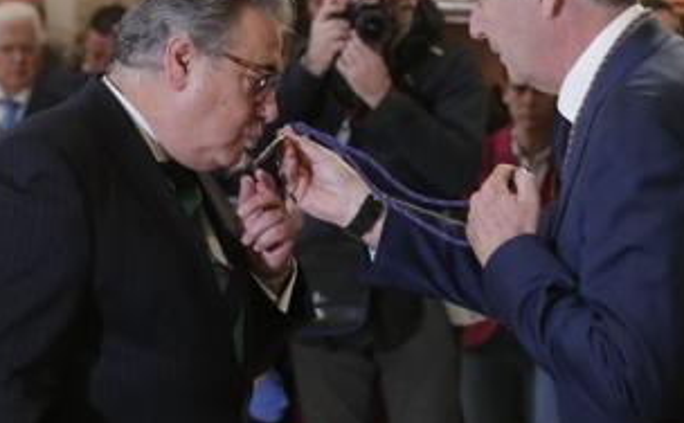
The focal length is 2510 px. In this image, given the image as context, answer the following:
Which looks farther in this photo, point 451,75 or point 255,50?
point 451,75

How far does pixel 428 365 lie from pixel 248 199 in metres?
3.08

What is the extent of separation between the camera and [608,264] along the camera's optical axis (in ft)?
11.0

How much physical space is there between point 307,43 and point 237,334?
3.17 m

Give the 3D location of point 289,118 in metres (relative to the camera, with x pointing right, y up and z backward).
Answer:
(-0.14, 0.25, -6.63)

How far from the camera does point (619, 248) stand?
3327 millimetres

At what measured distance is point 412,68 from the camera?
6827mm

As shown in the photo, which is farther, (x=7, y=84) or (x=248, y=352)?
(x=7, y=84)

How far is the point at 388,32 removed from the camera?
260 inches

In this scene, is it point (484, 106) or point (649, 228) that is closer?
point (649, 228)

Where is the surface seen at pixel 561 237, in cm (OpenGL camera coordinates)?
(31, -4, -353)

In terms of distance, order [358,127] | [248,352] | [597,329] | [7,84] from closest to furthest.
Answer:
[597,329]
[248,352]
[358,127]
[7,84]

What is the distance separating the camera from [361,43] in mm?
6537

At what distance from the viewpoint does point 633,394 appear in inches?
130

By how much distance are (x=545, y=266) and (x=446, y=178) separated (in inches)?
126

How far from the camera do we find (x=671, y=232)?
332 cm

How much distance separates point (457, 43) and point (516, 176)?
11.3 feet

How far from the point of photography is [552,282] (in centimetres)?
341

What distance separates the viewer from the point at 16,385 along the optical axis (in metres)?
3.53

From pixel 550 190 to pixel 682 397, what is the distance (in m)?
3.61

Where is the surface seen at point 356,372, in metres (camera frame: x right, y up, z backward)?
(0.04, -0.44, -6.91)

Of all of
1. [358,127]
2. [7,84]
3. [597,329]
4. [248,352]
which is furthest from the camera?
[7,84]

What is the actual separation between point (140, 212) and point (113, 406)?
286 millimetres
